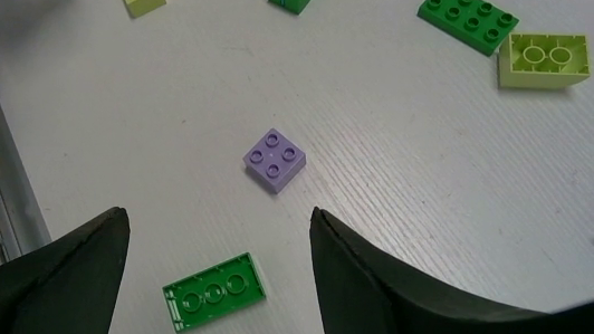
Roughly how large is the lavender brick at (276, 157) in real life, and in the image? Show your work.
Actual size: about 3.5 cm
Edges: (257, 179), (290, 143)
Apparent size = sqrt((290 - 257)^2 + (179 - 143)^2) = 49 px
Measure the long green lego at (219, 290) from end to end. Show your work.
Actual size: about 6.4 cm
Edges: (169, 311), (257, 275)
Apparent size = sqrt((257 - 169)^2 + (311 - 275)^2) = 95 px
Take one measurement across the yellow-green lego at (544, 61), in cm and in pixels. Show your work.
Actual size: about 3.7 cm
Edges: (544, 89), (545, 35)
Apparent size = sqrt((545 - 544)^2 + (89 - 35)^2) = 54 px
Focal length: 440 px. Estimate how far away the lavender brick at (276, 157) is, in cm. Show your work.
Distance from the camera = focal length * actual size / apparent size = 440 * 3.5 / 49 = 31.4 cm
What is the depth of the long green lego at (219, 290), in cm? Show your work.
Distance from the camera = focal length * actual size / apparent size = 440 * 6.4 / 95 = 29.6 cm
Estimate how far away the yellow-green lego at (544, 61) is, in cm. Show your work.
Distance from the camera = focal length * actual size / apparent size = 440 * 3.7 / 54 = 30.1 cm
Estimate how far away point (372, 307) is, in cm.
8.5
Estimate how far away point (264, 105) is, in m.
0.340
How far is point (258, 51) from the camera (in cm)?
35.7
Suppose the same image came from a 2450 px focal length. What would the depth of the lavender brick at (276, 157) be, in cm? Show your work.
Distance from the camera = focal length * actual size / apparent size = 2450 * 3.5 / 49 = 175.0 cm
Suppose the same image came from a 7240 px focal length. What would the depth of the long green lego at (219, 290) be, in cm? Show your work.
Distance from the camera = focal length * actual size / apparent size = 7240 * 6.4 / 95 = 487.7 cm
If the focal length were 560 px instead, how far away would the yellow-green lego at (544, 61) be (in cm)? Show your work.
Distance from the camera = focal length * actual size / apparent size = 560 * 3.7 / 54 = 38.4 cm
